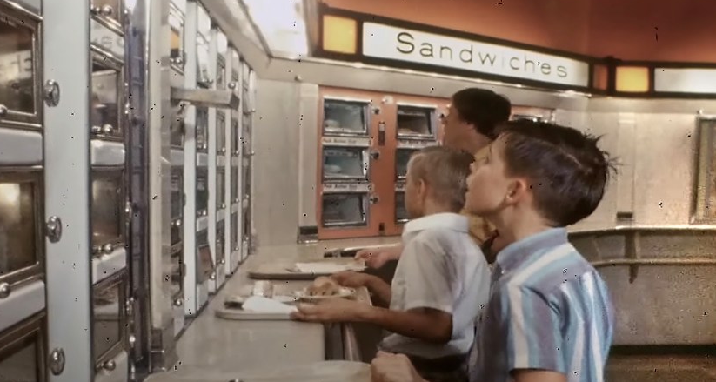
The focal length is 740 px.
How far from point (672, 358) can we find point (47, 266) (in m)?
4.41

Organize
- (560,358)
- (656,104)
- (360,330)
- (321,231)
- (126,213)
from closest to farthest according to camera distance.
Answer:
(560,358) → (126,213) → (360,330) → (321,231) → (656,104)

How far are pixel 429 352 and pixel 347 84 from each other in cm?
240

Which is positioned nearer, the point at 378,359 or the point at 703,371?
the point at 378,359

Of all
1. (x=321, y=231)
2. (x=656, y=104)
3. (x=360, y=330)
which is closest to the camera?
(x=360, y=330)

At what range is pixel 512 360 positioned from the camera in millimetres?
1175

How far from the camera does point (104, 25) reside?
1.23 meters

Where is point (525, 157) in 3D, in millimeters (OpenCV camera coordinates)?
(300, -59, 1322)

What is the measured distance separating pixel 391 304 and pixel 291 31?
4.75ft

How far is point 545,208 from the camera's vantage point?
1322 millimetres

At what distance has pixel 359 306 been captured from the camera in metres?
1.95

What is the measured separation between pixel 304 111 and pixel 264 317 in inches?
85.2

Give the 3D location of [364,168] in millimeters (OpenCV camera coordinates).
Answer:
(36, -132, 4358)

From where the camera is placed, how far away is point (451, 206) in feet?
6.88

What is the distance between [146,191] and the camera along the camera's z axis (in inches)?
57.5

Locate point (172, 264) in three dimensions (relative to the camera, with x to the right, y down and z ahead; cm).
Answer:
(-43, 17, 175)

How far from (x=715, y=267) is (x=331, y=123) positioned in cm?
258

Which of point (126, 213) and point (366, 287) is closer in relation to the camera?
point (126, 213)

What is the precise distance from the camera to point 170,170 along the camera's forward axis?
168 cm

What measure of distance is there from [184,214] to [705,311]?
3835 millimetres

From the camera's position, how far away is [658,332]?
15.4ft

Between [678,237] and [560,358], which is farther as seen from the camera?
[678,237]

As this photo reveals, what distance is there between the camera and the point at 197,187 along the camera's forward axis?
2092mm
